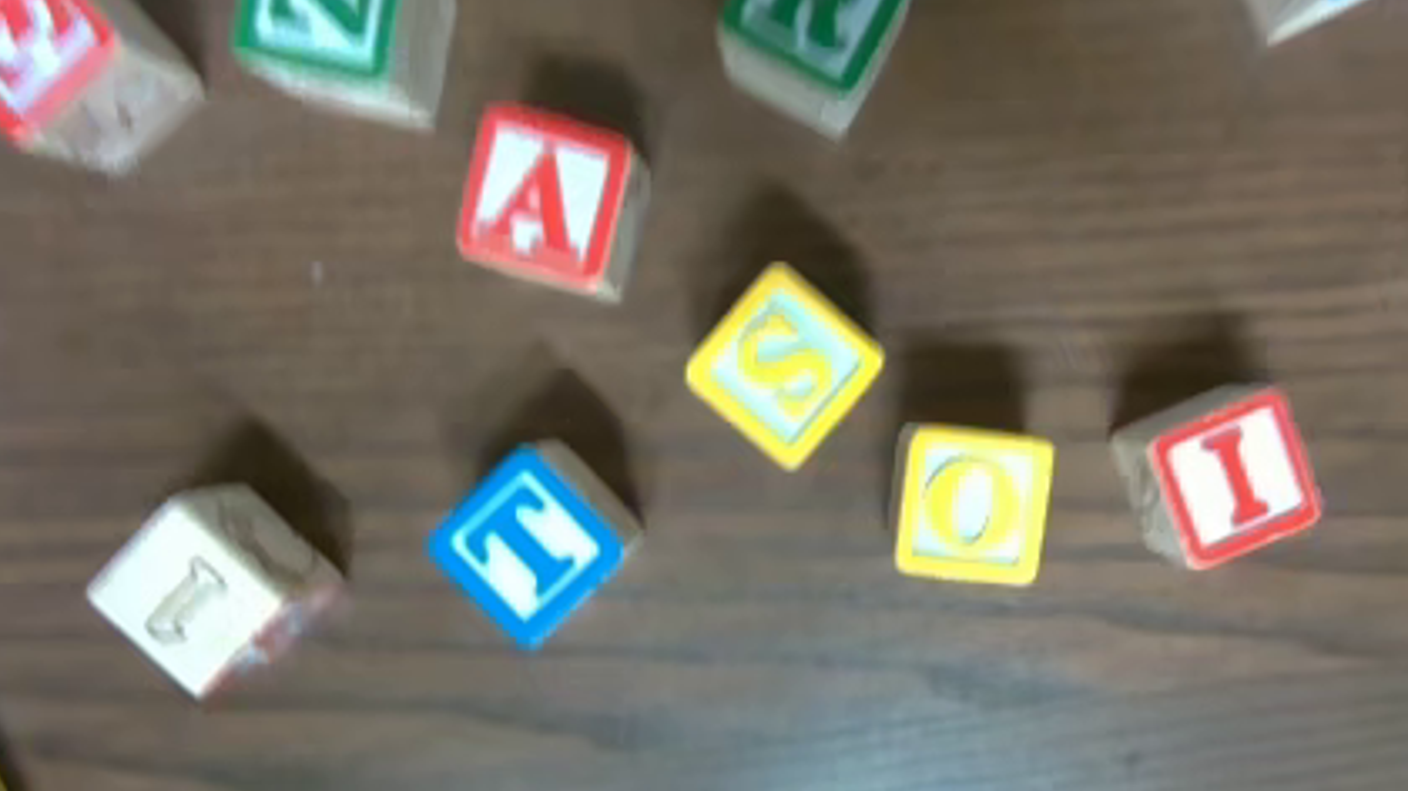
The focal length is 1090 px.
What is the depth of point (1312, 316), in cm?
25.1
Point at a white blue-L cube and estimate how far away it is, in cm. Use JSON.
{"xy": [1302, 1], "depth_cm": 22.2}
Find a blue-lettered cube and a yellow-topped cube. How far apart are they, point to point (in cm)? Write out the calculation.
Blue-lettered cube: pixel (538, 541), depth ~ 22.1 cm
Yellow-topped cube: pixel (789, 363), depth ~ 21.8 cm
Offset in the image plane ~ 6.2 cm
Depth offset = 22.1 - 21.8 = 0.3 cm
Straight-line distance = sqrt(offset in the image plane**2 + depth offset**2) = sqrt(6.2**2 + 0.3**2) = 6.2 cm
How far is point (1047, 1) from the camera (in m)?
0.240
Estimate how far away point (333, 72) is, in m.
0.208
